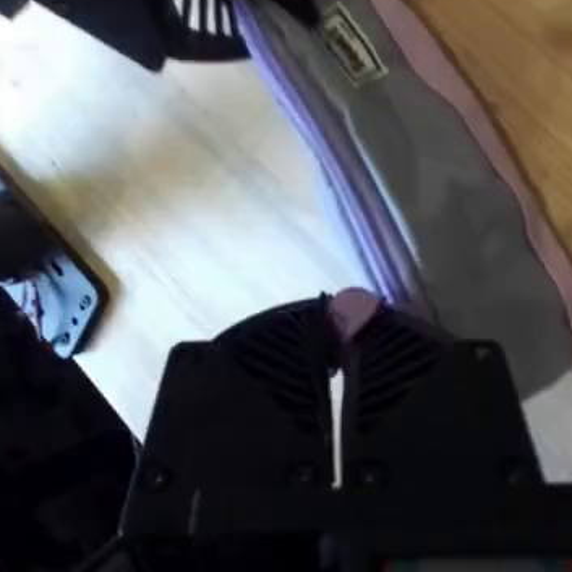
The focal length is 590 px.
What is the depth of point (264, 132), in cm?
34.9
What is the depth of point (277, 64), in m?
0.227
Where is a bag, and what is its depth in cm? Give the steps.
Pixel: (433, 208)
Endpoints: (321, 18), (539, 388)
Size in pixels = sqrt((539 - 321)^2 + (388 - 18)^2) = 429 px
True size ≈ 18.0 cm
Depth = focal length * true size / size in pixels = 590 * 18.0 / 429 = 24.8 cm
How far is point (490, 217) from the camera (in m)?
0.249
